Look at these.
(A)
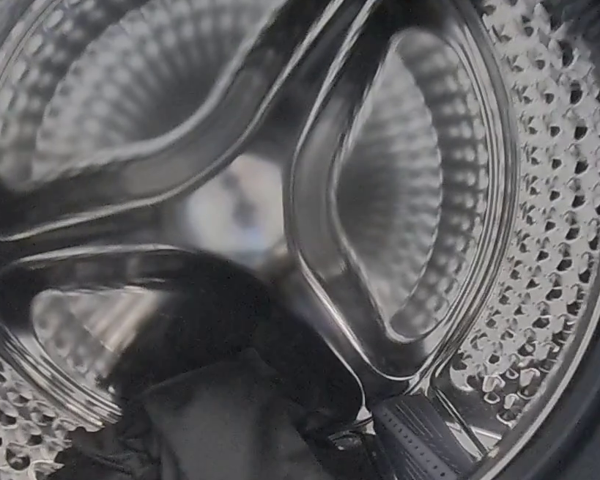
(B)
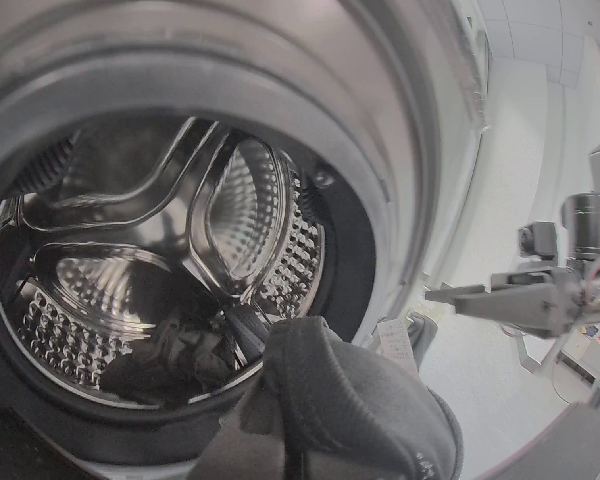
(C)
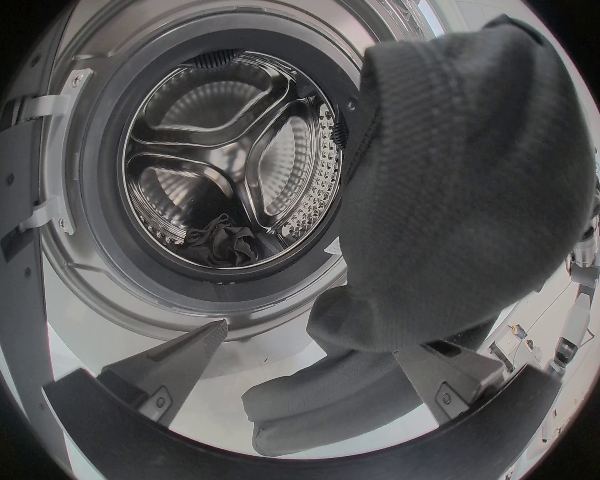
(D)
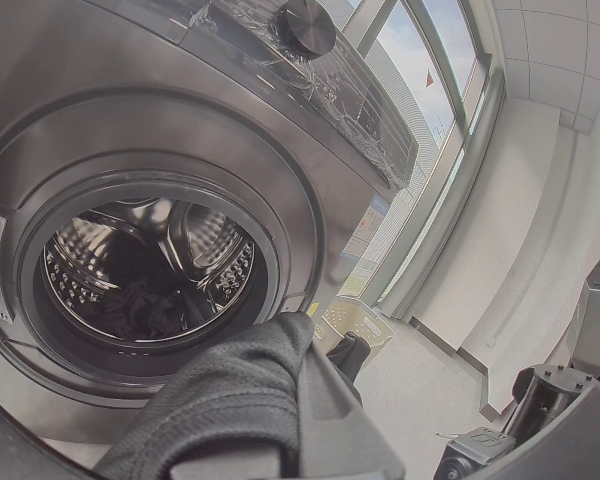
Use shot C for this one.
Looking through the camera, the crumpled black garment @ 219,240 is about 29.0 centimetres away.
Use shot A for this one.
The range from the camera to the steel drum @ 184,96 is 30.1 centimetres.
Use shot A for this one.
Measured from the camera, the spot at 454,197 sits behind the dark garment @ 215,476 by 15.6 centimetres.
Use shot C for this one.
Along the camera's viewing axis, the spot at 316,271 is 24.9 centimetres out.
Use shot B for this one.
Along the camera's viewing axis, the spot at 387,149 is 11.2 centimetres out.
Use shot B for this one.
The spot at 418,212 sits 16.5 centimetres from the camera.
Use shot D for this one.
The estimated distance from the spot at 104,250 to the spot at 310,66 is 54.1 centimetres.
